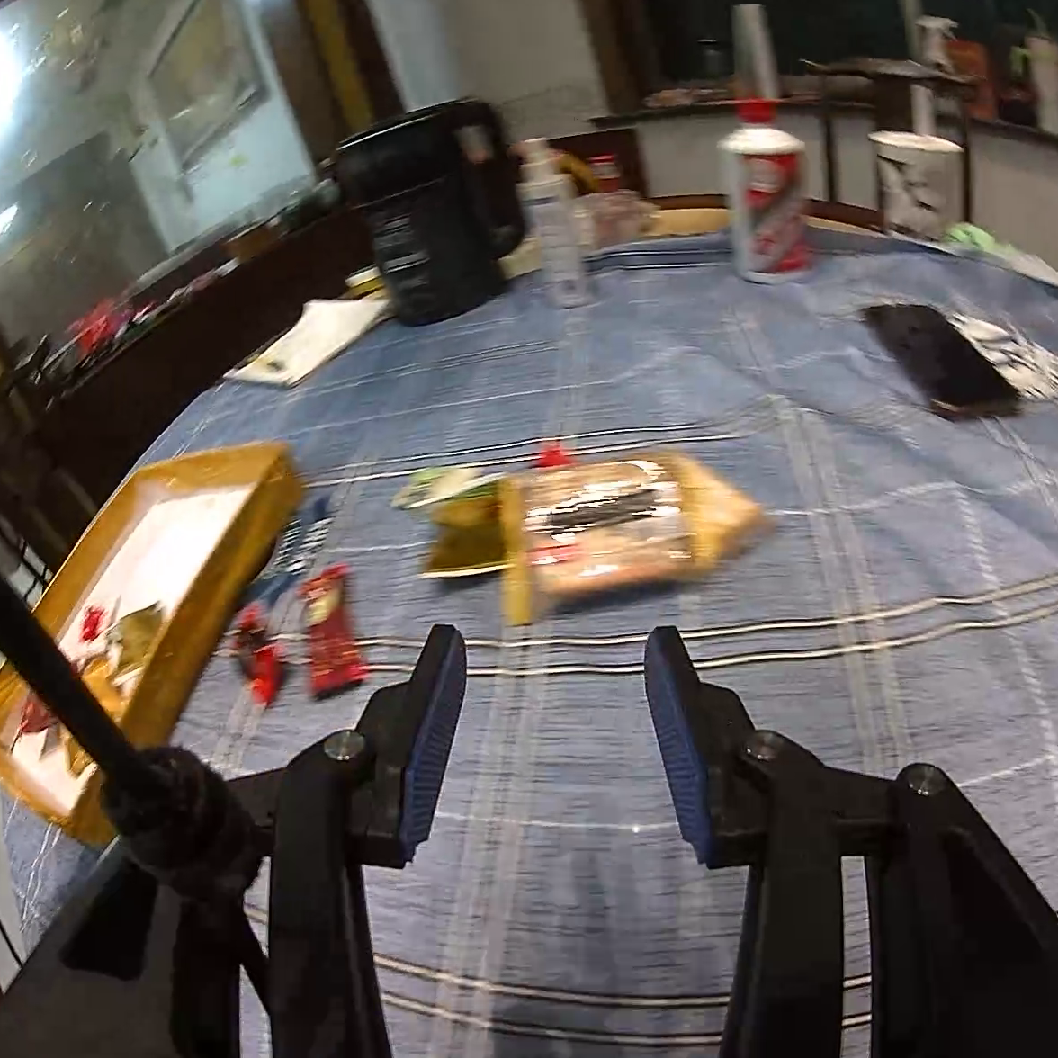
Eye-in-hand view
Operator: Sliding the large cracker packet near (x=638, y=519) straight sideways in the image until it meets the black kettle, which direction would it travel: left or right?
Robot: Left
Operator: If the box drawn around the black kettle is expanded until it covers the large cracker packet near (x=638, y=519) too, which vertical edge of the box stays where it was, the right or left one?
Robot: Left
Operator: In pixel coordinates with the origin at the top-left and y increasing downward, which has the smaller y value: the large cracker packet near (x=638, y=519) or the black kettle?
Robot: The black kettle
Operator: Under the rule 'ignore the large cracker packet near (x=638, y=519) unless it is the farther of it and the black kettle from the lens', is the large cracker packet near (x=638, y=519) ignored?
Robot: Yes
